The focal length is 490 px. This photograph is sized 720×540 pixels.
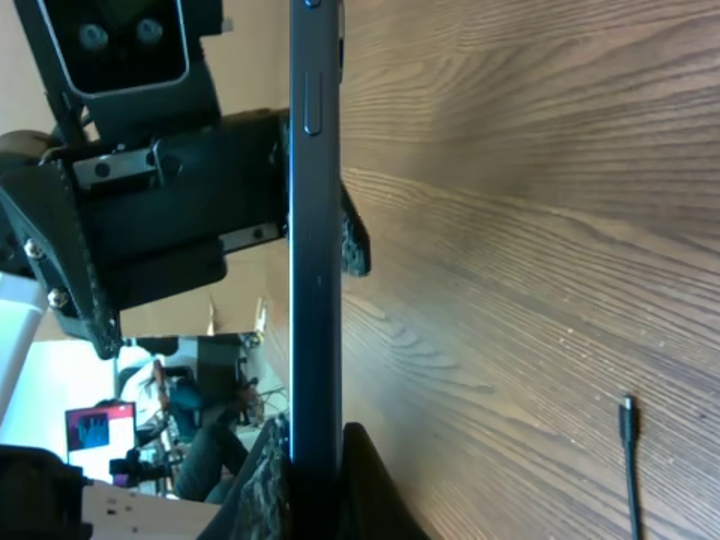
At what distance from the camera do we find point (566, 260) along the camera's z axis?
360 mm

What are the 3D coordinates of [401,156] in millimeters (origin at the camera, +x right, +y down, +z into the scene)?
(45, -125, 538)

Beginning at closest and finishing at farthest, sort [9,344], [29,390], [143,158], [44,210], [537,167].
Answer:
[44,210]
[143,158]
[9,344]
[537,167]
[29,390]

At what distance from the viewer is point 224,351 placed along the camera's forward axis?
349.8cm

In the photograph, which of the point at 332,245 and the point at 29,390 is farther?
the point at 29,390

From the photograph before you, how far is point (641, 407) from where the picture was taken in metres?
0.315

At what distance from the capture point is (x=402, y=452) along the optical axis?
0.552 metres

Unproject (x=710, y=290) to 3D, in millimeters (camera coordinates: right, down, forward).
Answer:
(193, 11, 279)

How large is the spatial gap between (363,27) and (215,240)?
19.16 inches

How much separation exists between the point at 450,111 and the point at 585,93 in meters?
0.143

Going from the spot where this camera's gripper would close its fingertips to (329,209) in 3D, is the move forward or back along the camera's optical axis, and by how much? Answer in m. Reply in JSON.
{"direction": "back", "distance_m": 0.021}

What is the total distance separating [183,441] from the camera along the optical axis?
7.968 ft

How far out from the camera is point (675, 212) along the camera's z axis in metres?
0.294

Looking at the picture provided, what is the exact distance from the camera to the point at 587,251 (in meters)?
0.344

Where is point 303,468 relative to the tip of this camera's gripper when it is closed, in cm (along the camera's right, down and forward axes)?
(-0.2, -0.4, -2.2)

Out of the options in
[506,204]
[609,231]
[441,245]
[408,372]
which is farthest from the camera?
[408,372]

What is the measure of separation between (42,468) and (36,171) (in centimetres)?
30.1

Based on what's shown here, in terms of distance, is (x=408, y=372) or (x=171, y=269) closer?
(x=171, y=269)

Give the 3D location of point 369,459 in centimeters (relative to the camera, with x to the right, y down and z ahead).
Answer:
(0.1, 2.9, 7.5)

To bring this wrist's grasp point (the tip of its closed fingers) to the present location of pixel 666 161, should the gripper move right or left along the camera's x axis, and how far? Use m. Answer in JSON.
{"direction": "right", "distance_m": 0.187}

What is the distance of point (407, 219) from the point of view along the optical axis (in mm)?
533

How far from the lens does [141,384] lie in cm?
338.1

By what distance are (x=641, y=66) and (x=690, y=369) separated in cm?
18.4

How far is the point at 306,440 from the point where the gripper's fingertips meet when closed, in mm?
25

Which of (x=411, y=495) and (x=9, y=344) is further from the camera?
(x=411, y=495)

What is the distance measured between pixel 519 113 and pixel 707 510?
0.289m

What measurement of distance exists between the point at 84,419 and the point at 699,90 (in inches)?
111.11
